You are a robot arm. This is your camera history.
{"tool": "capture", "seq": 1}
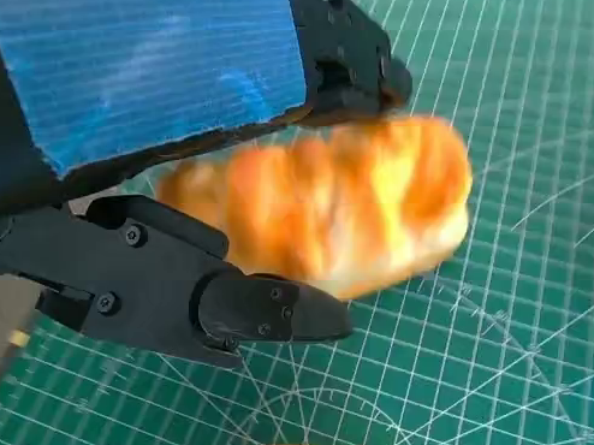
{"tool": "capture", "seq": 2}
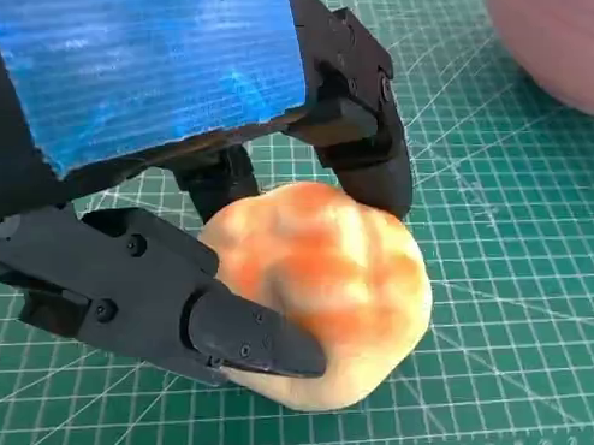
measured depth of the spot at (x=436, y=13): 31 cm
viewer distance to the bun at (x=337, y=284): 13 cm
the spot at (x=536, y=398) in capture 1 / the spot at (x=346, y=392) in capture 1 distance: 7 cm
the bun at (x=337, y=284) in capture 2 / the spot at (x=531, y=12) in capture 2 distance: 16 cm
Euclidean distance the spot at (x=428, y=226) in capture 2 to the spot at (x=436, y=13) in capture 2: 18 cm
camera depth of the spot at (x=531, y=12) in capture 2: 20 cm
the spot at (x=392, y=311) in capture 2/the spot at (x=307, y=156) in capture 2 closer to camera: The spot at (x=392, y=311) in capture 2
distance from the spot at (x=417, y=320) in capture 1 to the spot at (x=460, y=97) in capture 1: 12 cm
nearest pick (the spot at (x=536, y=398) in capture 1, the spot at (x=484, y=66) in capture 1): The spot at (x=536, y=398) in capture 1
